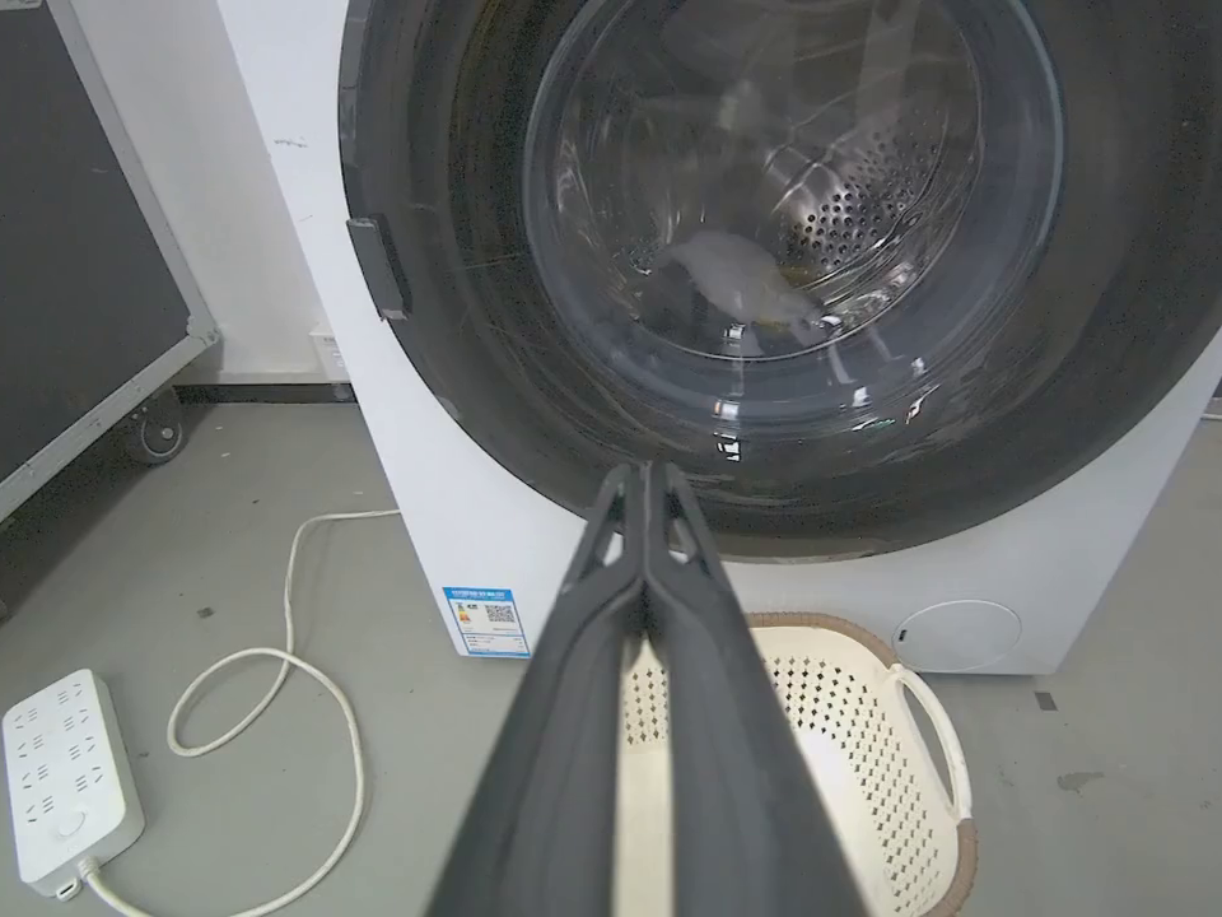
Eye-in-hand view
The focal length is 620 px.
Is the power strip at <73, 797> more than 27 cm in width? Return JSON.
=> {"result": false}
